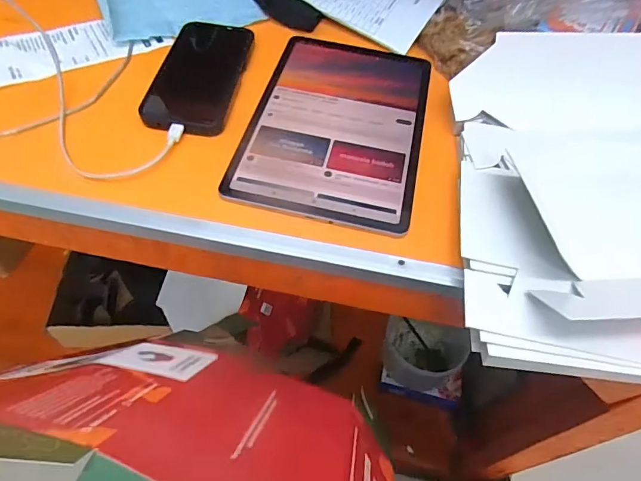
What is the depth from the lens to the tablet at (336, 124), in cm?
44.8
